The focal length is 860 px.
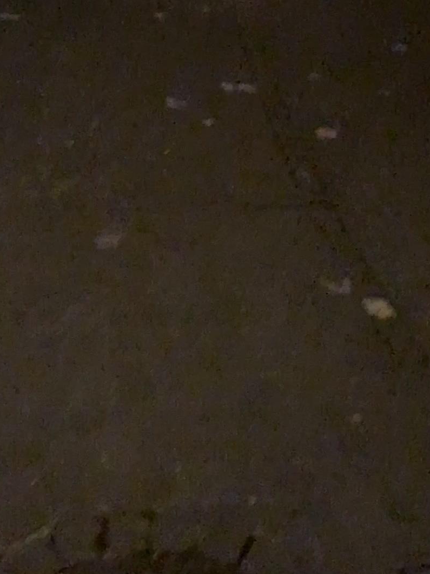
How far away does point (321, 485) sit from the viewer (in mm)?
2030

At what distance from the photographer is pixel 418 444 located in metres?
2.22

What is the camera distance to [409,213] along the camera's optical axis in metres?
3.40

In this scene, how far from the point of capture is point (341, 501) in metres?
2.00

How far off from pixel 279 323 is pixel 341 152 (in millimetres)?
1493

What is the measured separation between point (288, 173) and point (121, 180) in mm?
743

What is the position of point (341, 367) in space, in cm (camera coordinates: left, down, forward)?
(-36, 23, 245)

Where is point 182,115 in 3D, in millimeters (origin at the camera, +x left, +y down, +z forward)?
(149, -794, 3946)

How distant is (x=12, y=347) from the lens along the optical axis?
2.31 metres

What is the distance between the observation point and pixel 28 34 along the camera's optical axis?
4.48 m

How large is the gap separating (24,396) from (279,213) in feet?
4.72

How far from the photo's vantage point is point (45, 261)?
8.87ft

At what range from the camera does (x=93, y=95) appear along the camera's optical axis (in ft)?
13.0

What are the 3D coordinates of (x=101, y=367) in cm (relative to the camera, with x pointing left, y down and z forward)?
(30, 21, 229)

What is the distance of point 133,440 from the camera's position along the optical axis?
2063mm
